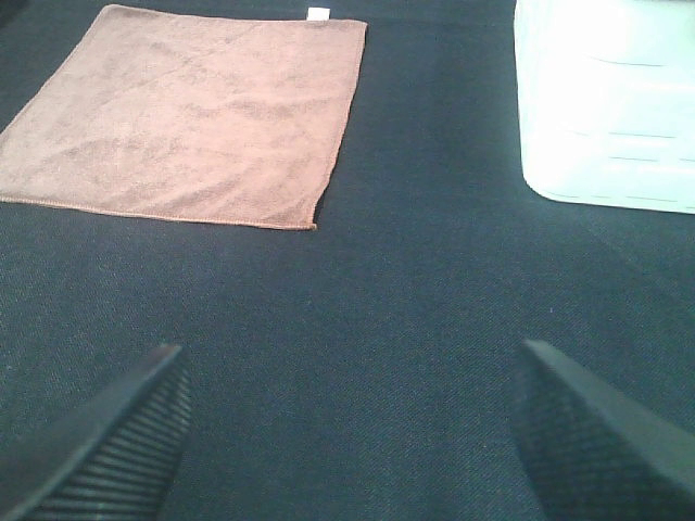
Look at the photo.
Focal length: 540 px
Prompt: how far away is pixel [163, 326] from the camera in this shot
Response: 15.9 inches

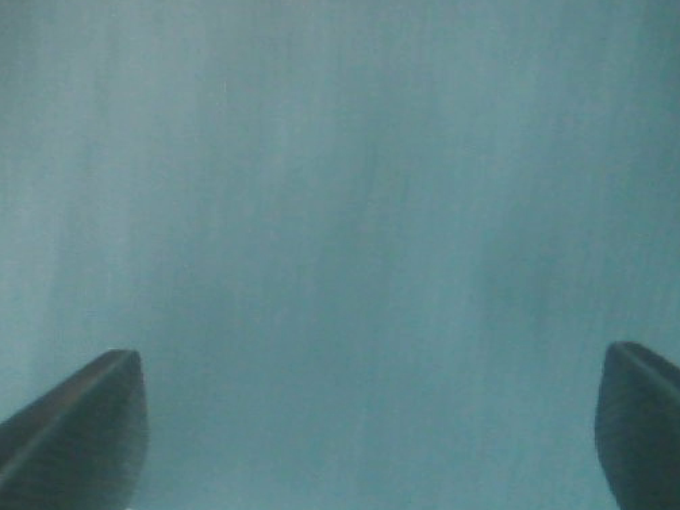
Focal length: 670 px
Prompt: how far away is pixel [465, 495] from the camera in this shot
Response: 14.8 inches

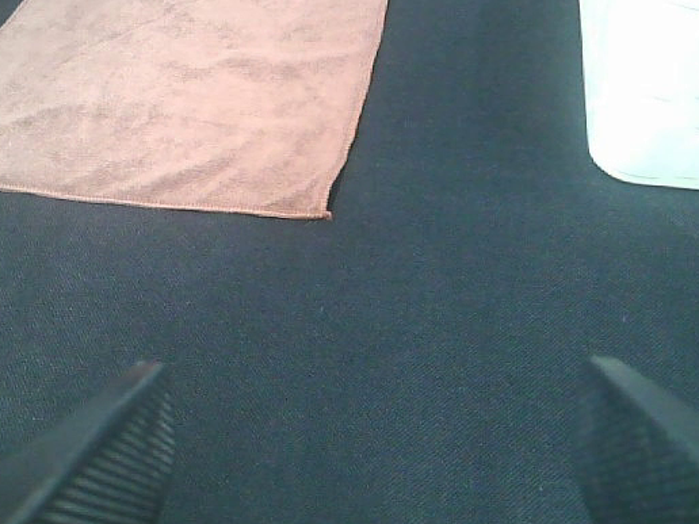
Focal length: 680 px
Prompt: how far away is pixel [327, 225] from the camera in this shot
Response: 17.9 inches

